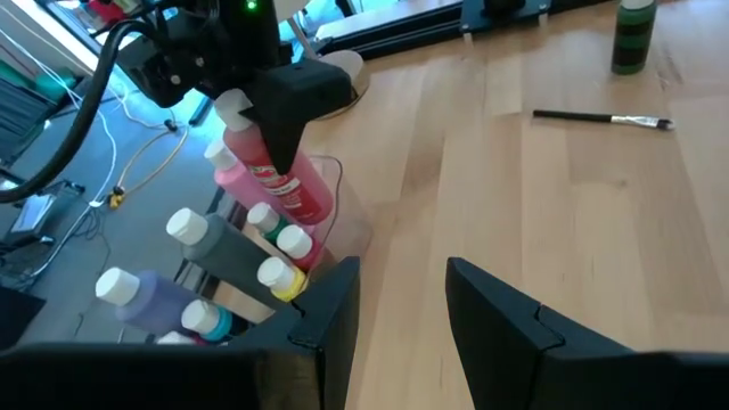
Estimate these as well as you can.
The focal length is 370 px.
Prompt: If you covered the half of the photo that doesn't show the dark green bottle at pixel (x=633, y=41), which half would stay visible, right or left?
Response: right

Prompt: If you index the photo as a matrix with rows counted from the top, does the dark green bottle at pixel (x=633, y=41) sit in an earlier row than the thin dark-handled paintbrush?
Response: yes

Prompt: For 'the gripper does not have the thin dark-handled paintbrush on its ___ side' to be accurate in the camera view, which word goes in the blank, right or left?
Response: left

